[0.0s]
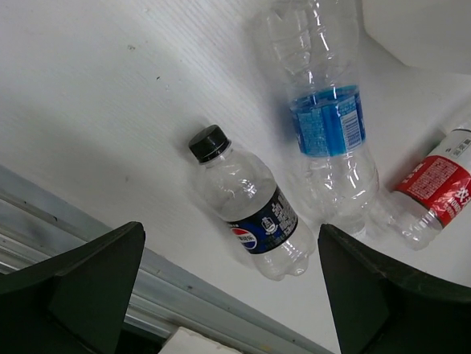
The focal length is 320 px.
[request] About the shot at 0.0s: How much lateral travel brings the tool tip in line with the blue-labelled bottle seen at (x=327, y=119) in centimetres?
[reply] 7.1 cm right
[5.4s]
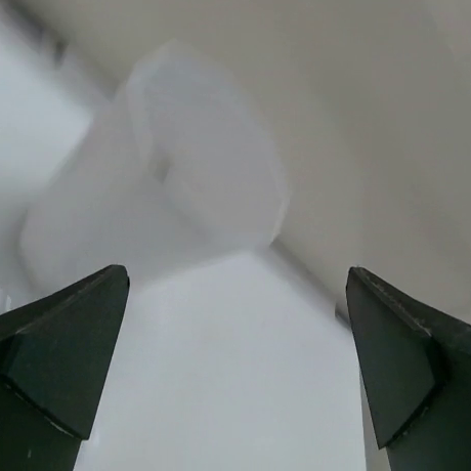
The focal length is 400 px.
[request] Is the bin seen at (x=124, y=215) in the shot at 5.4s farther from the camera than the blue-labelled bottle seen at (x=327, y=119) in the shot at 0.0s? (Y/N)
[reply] Y
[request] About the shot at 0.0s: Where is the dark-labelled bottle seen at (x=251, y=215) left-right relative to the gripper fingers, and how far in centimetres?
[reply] 1.3 cm right
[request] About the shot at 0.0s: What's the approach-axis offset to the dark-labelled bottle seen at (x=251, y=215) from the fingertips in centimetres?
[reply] 6.9 cm
